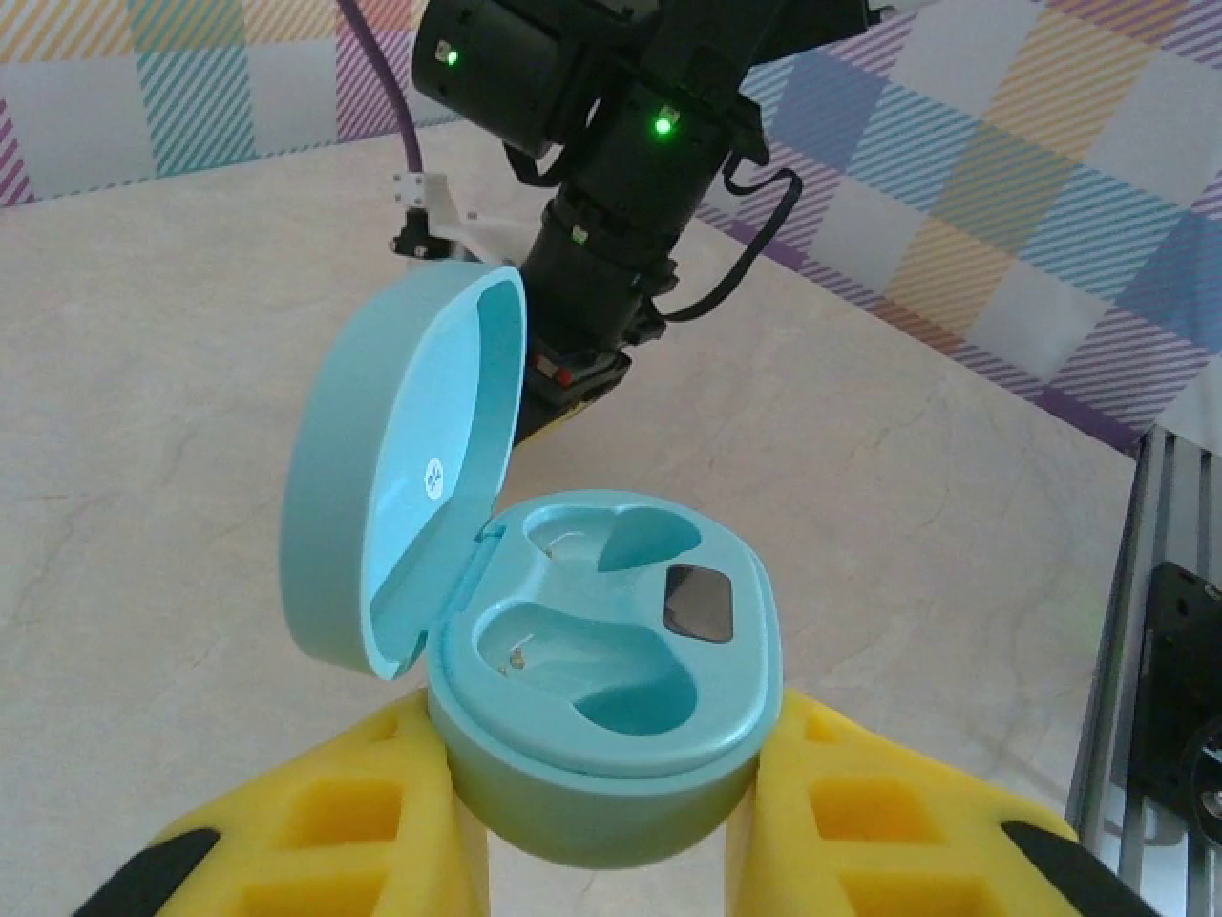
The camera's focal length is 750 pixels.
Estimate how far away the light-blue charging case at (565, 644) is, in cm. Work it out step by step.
Physical size ~ 5.9 cm
Opposite edges: (325, 360), (717, 824)
Apparent size = sqrt((717 - 325)**2 + (824 - 360)**2) = 607 px
Distance from the camera = focal length * physical size / apparent size = 750 * 5.9 / 607 = 7.3 cm
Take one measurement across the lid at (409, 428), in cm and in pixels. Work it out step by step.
Physical size ~ 4.8 cm
Opposite edges: (340, 664), (458, 263)
Apparent size = sqrt((458 - 340)**2 + (664 - 263)**2) = 418 px
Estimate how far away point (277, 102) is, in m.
0.632
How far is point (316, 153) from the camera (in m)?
0.649
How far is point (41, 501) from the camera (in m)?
0.340
